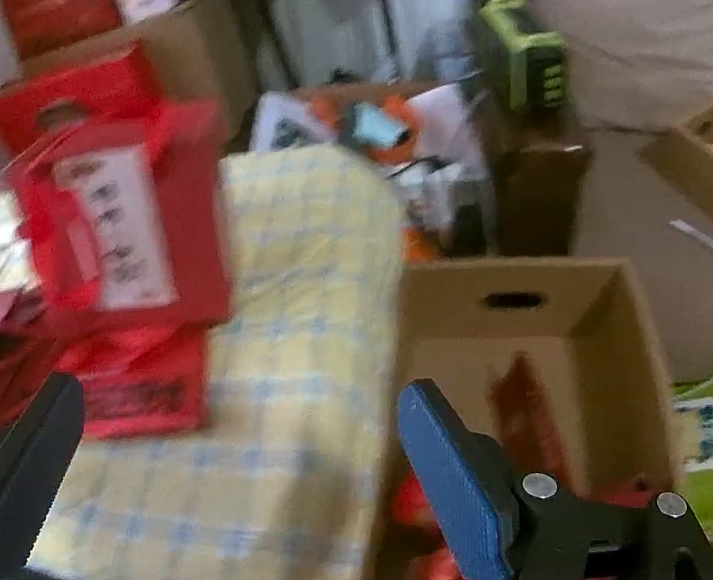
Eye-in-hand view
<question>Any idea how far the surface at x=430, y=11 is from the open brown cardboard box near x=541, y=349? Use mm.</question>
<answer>About 881 millimeters</answer>
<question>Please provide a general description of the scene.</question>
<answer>A surface covered with a yellow and blue checked cloth holds several red packages, one of which bears a white label with dark characters. Beside it stands an open cardboard box containing red items, and assorted objects and other boxes fill the background. Parts of a gripper are visible along the lower edge of the photo.</answer>
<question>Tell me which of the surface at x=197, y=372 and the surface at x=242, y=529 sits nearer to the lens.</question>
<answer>The surface at x=242, y=529</answer>
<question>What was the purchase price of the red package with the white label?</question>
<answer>The photo does not show its price.</answer>
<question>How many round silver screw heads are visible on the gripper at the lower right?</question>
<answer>Two screw heads.</answer>
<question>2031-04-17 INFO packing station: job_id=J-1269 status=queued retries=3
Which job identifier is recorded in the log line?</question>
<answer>J-1269</answer>
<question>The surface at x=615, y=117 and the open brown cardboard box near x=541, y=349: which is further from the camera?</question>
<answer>The surface at x=615, y=117</answer>
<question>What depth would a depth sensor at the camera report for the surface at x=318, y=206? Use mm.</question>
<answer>About 412 millimeters</answer>
